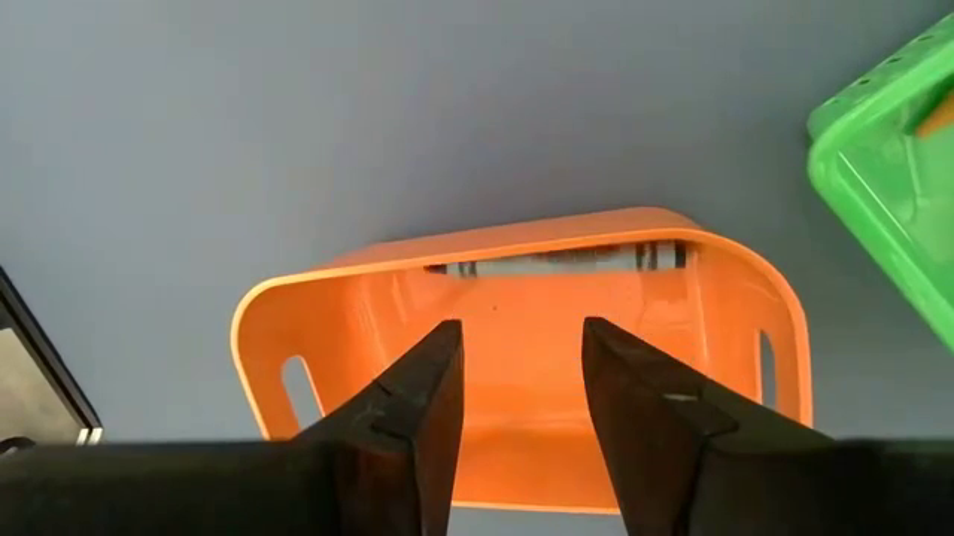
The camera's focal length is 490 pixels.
The horizontal direction the green basket at 880,170 must move in the image to reach the orange tray at 343,314 is left.
Vertical direction of the green basket at 880,170 from the orange tray at 343,314 in the frame: up
